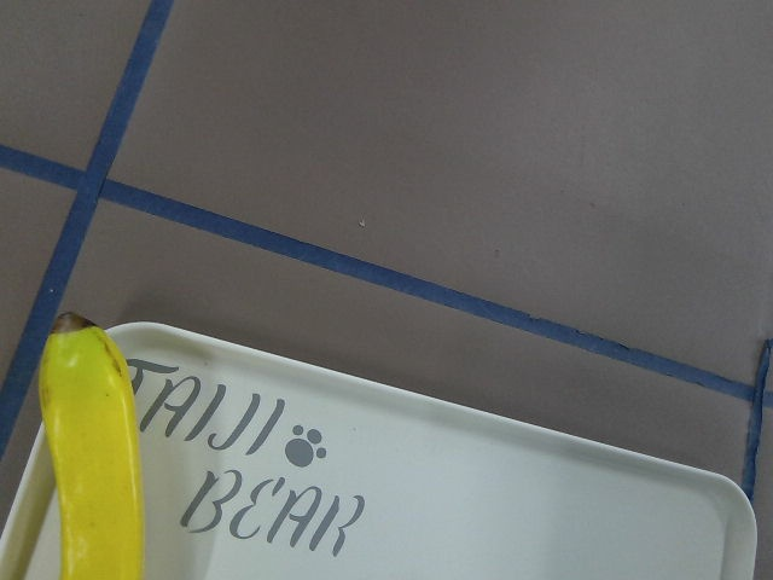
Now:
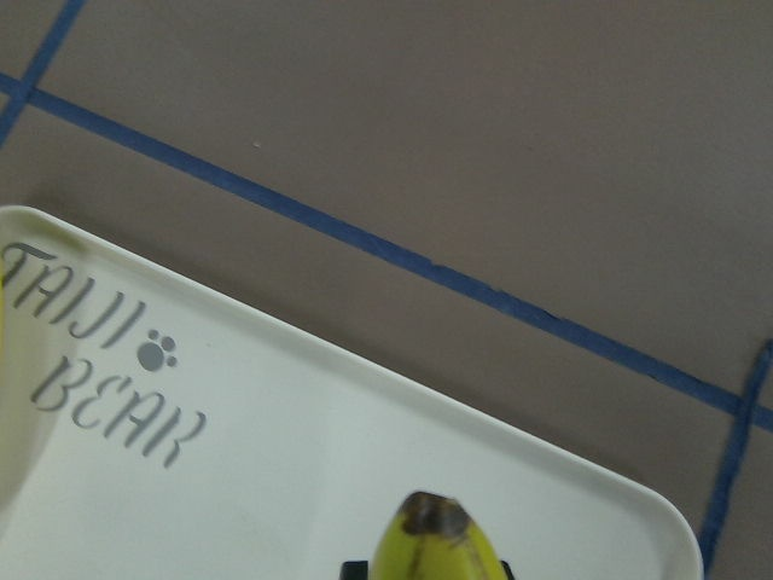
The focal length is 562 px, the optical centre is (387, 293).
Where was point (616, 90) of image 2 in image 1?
[644, 146]
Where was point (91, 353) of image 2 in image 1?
[237, 462]
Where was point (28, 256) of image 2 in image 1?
[144, 373]
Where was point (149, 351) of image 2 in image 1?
[296, 447]
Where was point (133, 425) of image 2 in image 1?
[295, 524]
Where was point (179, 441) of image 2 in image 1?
[343, 528]
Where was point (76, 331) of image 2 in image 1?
[216, 443]
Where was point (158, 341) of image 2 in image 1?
[304, 435]
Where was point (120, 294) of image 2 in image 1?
[255, 395]
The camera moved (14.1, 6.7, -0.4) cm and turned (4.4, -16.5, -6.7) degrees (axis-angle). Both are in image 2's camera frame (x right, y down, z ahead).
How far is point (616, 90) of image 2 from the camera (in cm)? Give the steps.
Match in image 1: (644, 146)
Lens distortion: small
Corrected for the turn = (644, 146) rotated by (-4.4, 16.5, 6.7) degrees = (887, 213)
Parallax in x = 887 - 616 = 271 px
Pixels from centre = 887 - 387 = 500 px
Depth = (focal length × move right - pixels from centre × move ahead) / parallax = (562 × 14.1 - 500 × (-0.4)) / 271 = (7924.2 - (-200)) / 271 = 8124.2 / 271 = 30.0 cm
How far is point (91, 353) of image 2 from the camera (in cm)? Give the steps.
Match in image 1: (237, 462)
Lens distortion: small
Corrected for the turn = (237, 462) rotated by (-4.4, 16.5, 6.7) degrees = (380, 494)
Parallax in x = 380 - 91 = 289 px
Pixels from centre = 380 - 387 = -7 px
Depth = (focal length × move right - pixels from centre × move ahead) / parallax = (562 × 14.1 - (-7) × (-0.4)) / 289 = (7924.2 - 2.8) / 289 = 7921.4 / 289 = 27.4 cm
